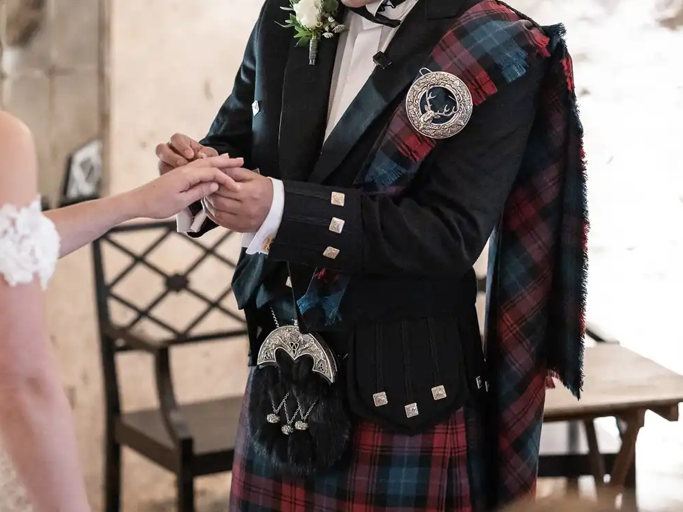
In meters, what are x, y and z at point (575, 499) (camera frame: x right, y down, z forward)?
(0.18, 0.19, 1.07)

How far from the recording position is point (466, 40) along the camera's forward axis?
6.84ft

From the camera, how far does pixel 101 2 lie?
368cm

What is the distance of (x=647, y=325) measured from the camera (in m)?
3.98

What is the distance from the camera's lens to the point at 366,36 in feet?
7.18

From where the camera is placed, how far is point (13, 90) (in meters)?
3.58

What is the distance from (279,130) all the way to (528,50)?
0.41m

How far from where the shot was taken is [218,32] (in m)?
3.90

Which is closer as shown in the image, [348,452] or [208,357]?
[348,452]

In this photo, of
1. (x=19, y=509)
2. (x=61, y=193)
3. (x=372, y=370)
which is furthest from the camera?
(x=61, y=193)

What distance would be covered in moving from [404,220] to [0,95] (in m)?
1.87

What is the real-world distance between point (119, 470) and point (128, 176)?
0.83 m

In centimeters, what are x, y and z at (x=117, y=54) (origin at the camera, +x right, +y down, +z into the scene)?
(-62, -56, 373)

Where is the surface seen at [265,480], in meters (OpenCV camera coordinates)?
(-0.12, 0.36, 2.20)

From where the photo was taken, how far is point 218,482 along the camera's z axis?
416cm

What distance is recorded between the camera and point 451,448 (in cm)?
213

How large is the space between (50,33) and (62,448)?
2175 millimetres

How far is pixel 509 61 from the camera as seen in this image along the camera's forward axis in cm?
207

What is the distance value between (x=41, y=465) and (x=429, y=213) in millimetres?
719

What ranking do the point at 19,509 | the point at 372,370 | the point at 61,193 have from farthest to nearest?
the point at 61,193 > the point at 372,370 > the point at 19,509

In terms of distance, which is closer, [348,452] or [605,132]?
[348,452]

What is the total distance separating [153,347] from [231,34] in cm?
108

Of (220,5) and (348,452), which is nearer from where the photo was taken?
(348,452)
